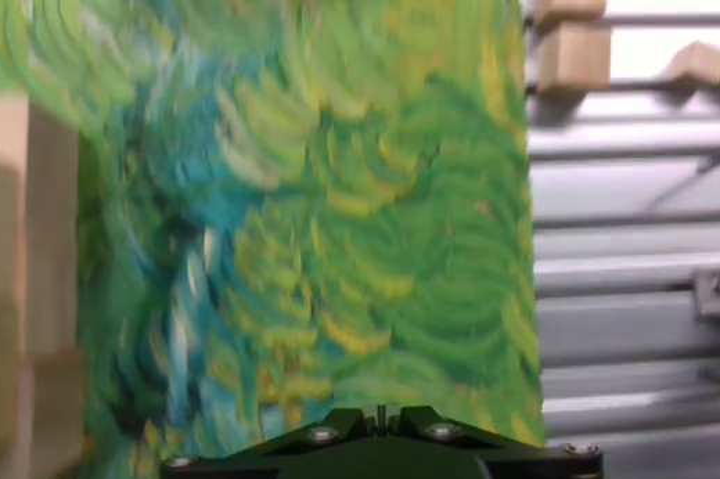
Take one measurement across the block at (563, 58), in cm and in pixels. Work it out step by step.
True size: about 3.7 cm
Opposite edges: (539, 58), (609, 58)
Apparent size = 609 - 539 = 70 px
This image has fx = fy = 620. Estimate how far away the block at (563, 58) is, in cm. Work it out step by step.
Depth = focal length * true size / apparent size = 620 * 3.7 / 70 = 32.8 cm
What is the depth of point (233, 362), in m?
0.33
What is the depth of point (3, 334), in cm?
25.5
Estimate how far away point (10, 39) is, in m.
0.32
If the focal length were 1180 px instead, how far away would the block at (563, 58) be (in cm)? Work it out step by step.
Depth = focal length * true size / apparent size = 1180 * 3.7 / 70 = 62.4 cm
